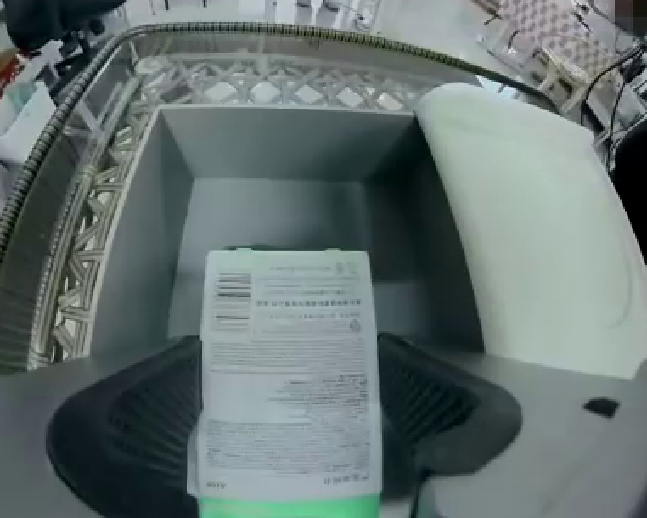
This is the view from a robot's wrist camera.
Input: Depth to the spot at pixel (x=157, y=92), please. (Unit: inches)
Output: Its depth is about 6.8 in.
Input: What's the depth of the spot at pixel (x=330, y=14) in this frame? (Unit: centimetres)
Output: About 142.5 cm from the camera.
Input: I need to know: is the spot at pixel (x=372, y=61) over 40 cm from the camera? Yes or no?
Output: No.
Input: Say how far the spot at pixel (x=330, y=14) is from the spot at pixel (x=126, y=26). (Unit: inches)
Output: Roughly 59.6 in.
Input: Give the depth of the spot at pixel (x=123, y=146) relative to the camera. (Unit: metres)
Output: Depth: 0.152 m.
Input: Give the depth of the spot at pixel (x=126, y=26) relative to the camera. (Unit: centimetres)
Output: About 95.9 cm.
